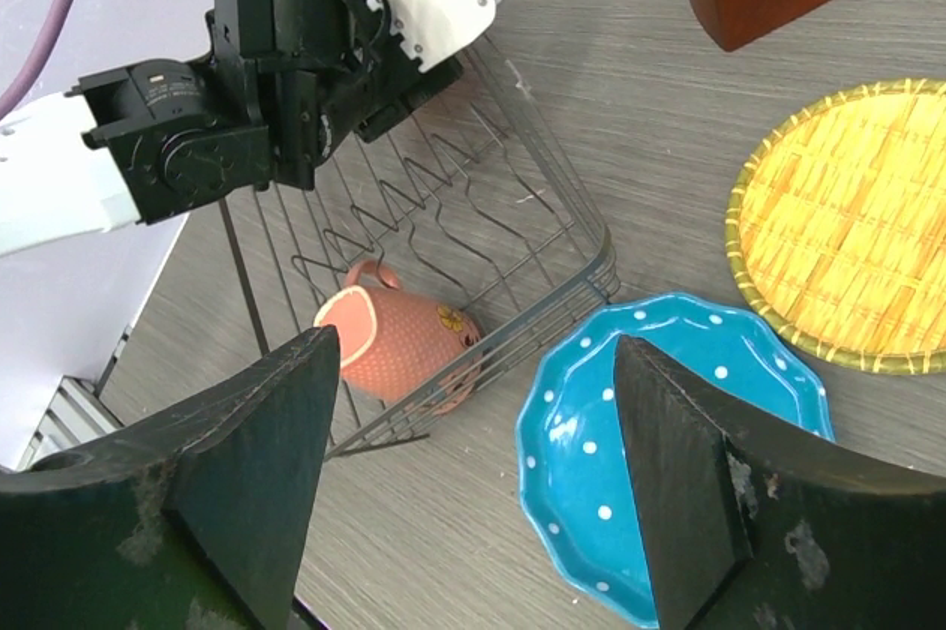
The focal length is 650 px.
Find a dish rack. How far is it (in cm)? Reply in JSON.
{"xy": [456, 201], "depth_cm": 56.1}
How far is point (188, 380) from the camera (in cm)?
67.0
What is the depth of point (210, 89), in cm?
35.0
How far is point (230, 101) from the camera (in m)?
0.350
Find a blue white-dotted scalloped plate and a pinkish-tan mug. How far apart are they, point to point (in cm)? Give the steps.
Blue white-dotted scalloped plate: pixel (721, 341), depth ≈ 40.5 cm
Pinkish-tan mug: pixel (408, 333), depth ≈ 41.1 cm
Difference across the image ≈ 19.7 cm
Depth difference = 41.1 − 40.5 = 0.6 cm
Straight-line distance = √(difference across the image² + depth difference²) = √(19.7² + 0.6²) = 19.7 cm
